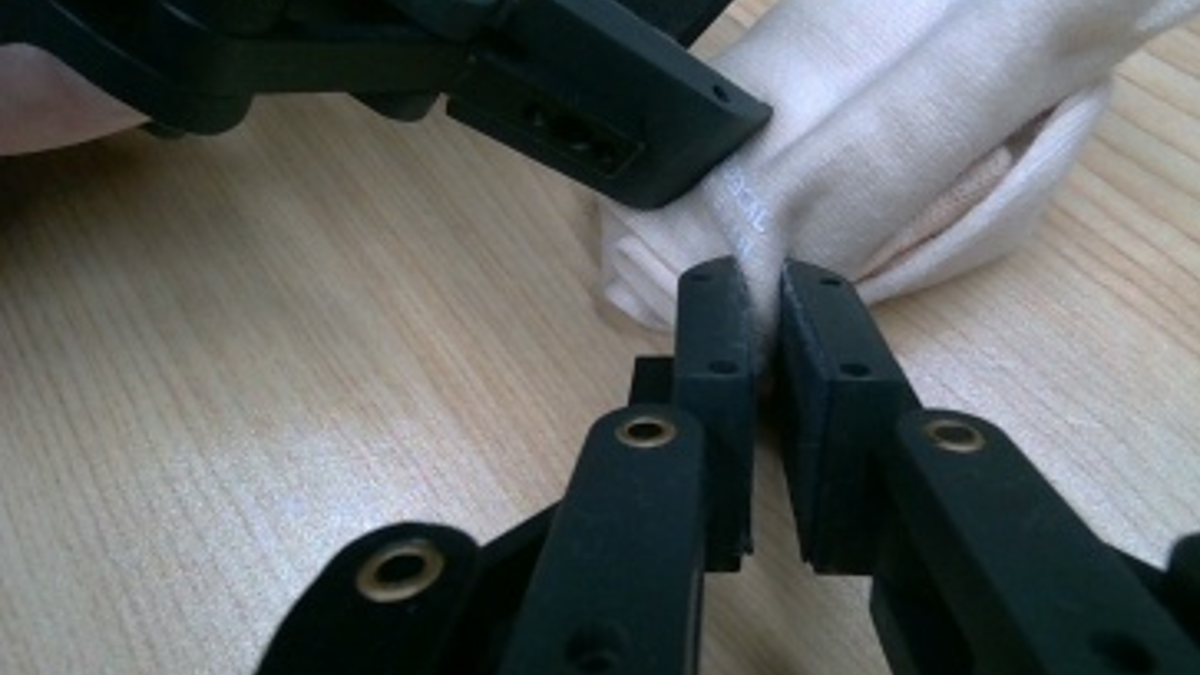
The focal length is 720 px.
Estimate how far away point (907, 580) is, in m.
0.066
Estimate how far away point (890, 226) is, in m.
0.101
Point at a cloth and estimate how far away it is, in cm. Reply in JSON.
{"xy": [930, 57], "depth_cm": 9.5}
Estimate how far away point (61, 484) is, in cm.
10.8
